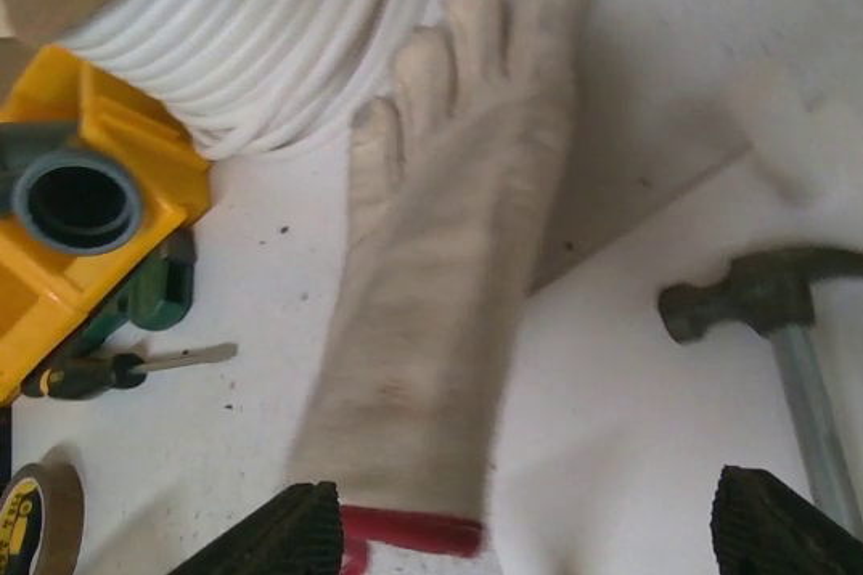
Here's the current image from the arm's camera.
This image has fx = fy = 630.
1. Does the hand's line of travel pass the hammer @ 762,293 at a distance of 3.3 cm or less? Reply YES or NO.
NO
2. Does the hand's line of travel pass the beige work glove @ 455,164 at a distance of 1.2 cm or less? Reply YES or NO.
NO
3. how far from the yellow-black screwdriver @ 87,376 are the gripper tips right now
Measure in cm. Reply in plain English.
The Euclidean distance from the gripper fingertips to the yellow-black screwdriver @ 87,376 is 40.5 cm.
4. Please estimate how far the beige work glove @ 455,164 lies ahead of the gripper tips along its pointing axis. Measure in cm. Reply in plain English.
Depth-wise, along the approach, the beige work glove @ 455,164 lies in front of the fingers by 11.8 cm.
